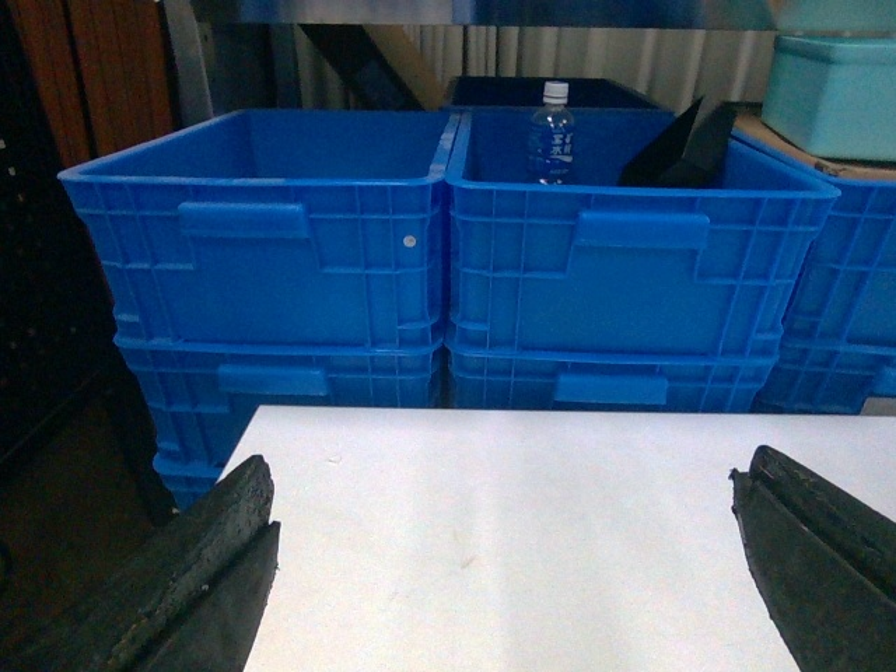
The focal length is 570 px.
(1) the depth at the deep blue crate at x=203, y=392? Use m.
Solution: Around 0.552 m
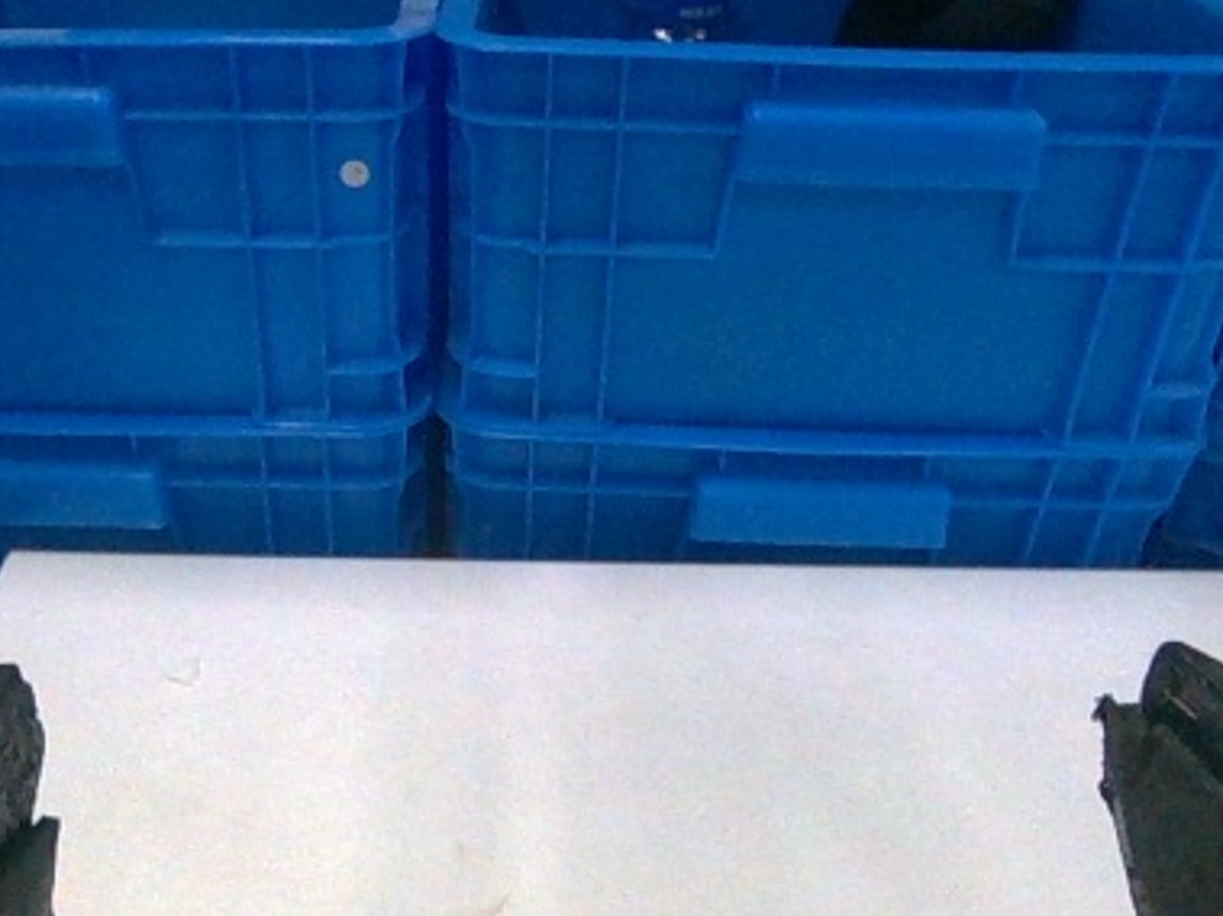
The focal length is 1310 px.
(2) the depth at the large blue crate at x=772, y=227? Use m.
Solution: Around 0.476 m
